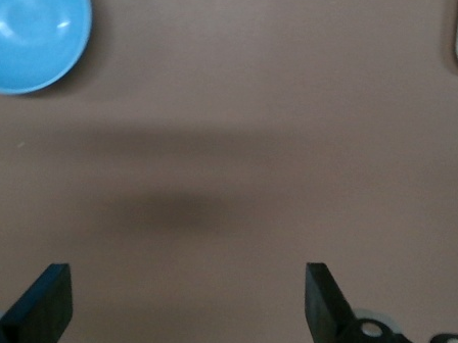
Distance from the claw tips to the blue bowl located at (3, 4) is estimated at 31 cm.
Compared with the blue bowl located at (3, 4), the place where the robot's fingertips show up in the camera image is lower.
